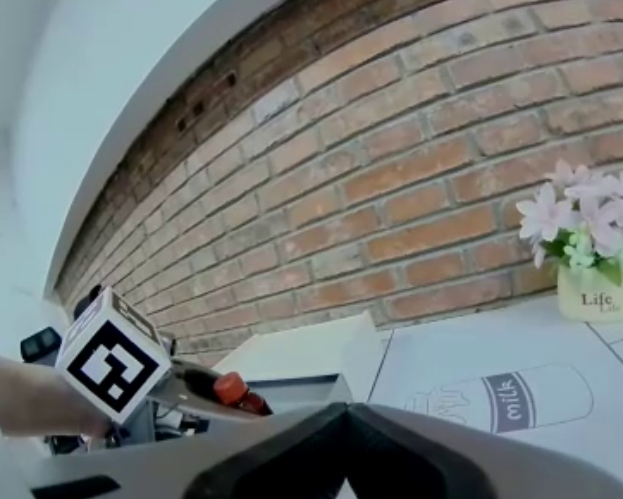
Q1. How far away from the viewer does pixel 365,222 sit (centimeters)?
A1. Pixel 365,222 sits about 46 centimeters away.

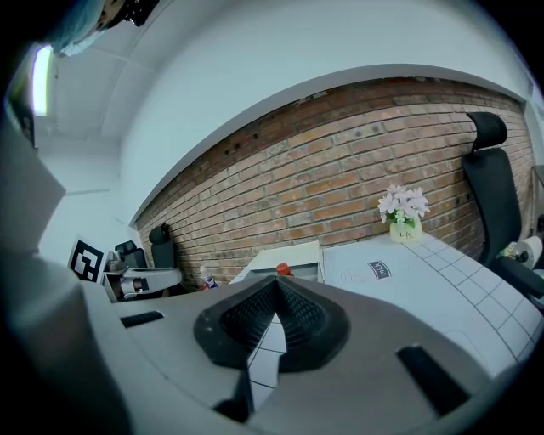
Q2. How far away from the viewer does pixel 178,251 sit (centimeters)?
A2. Pixel 178,251 sits about 105 centimeters away.

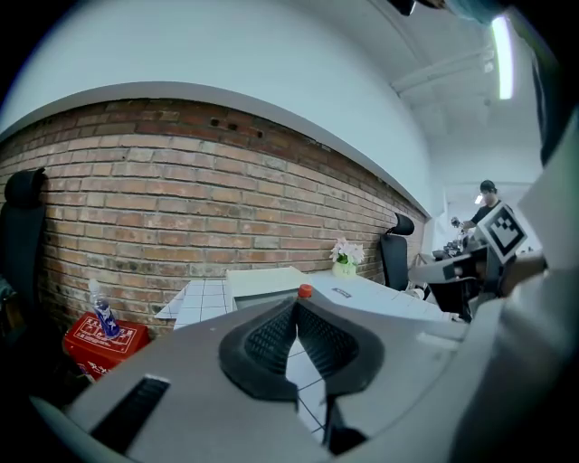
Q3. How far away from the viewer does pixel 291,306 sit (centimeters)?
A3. Pixel 291,306 sits about 10 centimeters away.

